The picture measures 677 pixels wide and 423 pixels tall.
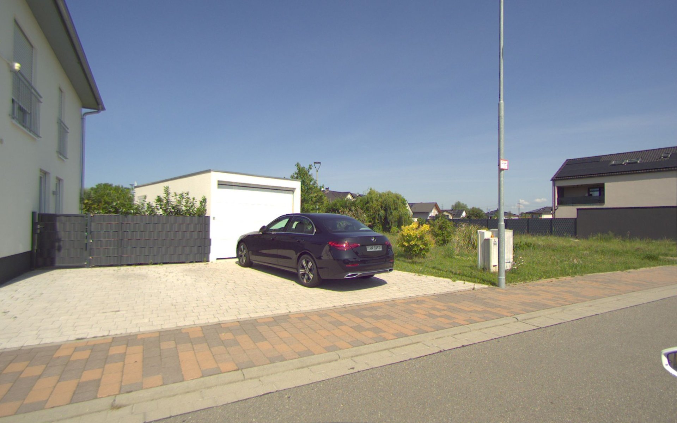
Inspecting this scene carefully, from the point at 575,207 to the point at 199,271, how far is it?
4086 centimetres

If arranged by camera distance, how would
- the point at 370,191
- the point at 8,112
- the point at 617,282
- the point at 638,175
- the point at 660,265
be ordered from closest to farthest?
the point at 8,112, the point at 617,282, the point at 660,265, the point at 638,175, the point at 370,191

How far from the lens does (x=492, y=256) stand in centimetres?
907

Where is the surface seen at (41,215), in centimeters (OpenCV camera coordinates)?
(-699, 3, 810)

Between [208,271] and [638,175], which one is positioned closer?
[208,271]

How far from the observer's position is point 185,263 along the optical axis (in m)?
9.01

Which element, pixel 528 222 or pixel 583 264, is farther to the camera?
pixel 528 222

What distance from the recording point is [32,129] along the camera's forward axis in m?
8.14

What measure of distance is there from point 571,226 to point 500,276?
3717cm

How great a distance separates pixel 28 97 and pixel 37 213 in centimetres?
260

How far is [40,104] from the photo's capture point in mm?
8748

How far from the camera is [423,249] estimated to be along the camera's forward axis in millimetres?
11715

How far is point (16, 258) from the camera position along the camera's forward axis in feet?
24.0

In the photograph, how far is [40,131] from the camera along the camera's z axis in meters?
8.73

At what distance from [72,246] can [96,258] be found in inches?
21.7

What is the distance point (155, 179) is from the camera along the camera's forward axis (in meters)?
12.6

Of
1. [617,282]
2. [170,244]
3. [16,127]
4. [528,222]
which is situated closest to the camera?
[16,127]

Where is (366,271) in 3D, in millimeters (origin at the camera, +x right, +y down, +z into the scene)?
(505, 1080, 6829)

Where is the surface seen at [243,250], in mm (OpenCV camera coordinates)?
(-2561, 927, 9100)

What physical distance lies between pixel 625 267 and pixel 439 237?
8.98 meters

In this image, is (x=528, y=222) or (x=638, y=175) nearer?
(x=638, y=175)

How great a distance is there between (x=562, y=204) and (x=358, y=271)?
1671 inches

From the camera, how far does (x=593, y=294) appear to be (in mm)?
6448
